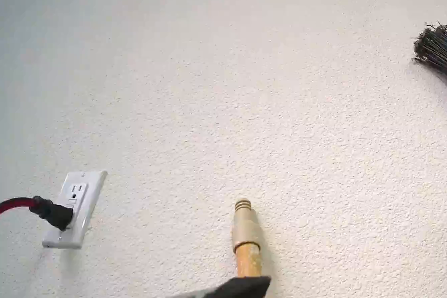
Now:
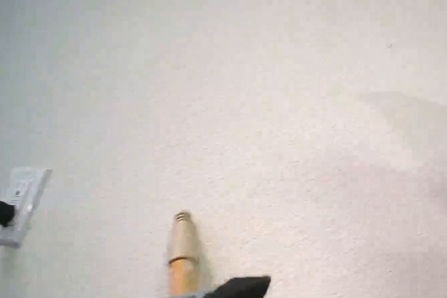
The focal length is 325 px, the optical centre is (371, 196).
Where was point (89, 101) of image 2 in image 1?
[137, 103]
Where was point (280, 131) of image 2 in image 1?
[326, 116]
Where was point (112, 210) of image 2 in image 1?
[172, 203]
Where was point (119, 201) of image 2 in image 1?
[178, 195]
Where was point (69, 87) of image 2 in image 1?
[116, 92]
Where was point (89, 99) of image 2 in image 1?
[137, 101]
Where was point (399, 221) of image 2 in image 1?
out of view
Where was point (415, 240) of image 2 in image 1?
out of view
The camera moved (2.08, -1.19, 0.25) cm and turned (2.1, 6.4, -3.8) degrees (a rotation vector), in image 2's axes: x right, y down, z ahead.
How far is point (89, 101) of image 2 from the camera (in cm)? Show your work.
Match in image 1: (137, 103)
Lens distortion: too large to triangulate
Estimated depth ≈ 43.3 cm
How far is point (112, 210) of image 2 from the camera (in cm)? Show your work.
Match in image 1: (172, 203)
Lens distortion: too large to triangulate
Estimated depth ≈ 36.1 cm
